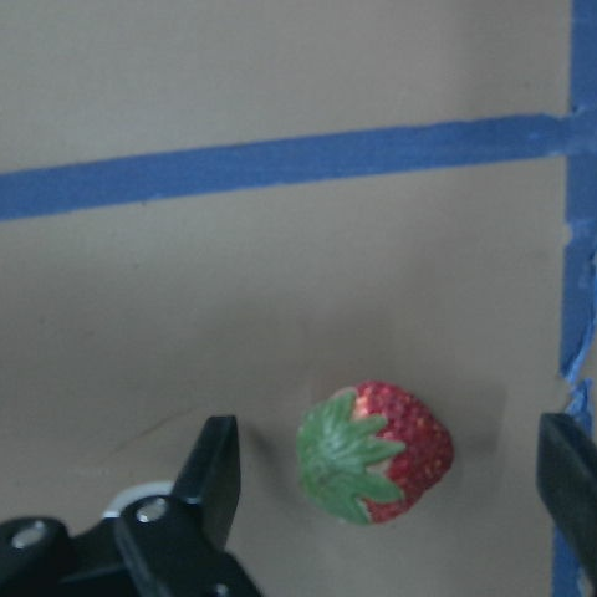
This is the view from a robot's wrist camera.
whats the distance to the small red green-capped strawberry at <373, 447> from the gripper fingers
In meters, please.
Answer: 0.024 meters
